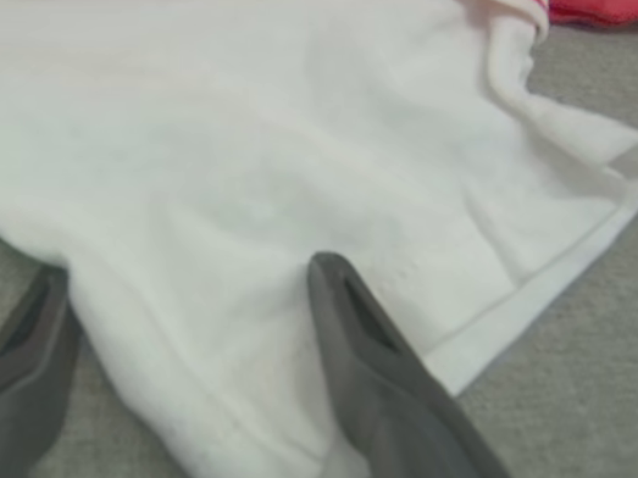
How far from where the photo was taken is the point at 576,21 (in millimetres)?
181

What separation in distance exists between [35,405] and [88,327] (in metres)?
0.02

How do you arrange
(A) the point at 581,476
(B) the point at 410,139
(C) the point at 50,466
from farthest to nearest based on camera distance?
(B) the point at 410,139 → (A) the point at 581,476 → (C) the point at 50,466

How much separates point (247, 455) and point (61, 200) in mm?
52

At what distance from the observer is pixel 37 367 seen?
0.07 meters

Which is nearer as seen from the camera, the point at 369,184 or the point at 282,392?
the point at 282,392

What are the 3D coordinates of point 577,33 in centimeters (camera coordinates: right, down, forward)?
(7.1, -5.7, 17.9)

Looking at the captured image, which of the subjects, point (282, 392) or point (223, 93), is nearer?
point (282, 392)

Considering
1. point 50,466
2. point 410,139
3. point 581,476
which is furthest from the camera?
point 410,139

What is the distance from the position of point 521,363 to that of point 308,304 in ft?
0.13

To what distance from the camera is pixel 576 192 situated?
0.433 ft

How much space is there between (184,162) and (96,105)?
0.02 metres

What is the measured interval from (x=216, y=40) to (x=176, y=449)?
3.35 inches

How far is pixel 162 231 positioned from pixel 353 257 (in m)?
0.03

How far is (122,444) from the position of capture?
3.22 inches

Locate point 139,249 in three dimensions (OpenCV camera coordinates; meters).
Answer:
(-0.030, 0.002, 0.098)

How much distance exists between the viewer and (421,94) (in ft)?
0.43

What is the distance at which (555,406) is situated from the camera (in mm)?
110

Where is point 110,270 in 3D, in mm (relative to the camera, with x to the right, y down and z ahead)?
(-34, 5, 94)

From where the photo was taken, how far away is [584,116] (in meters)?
0.14

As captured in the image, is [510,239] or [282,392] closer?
[282,392]

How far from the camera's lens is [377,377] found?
0.08 meters

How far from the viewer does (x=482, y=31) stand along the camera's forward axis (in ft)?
0.48
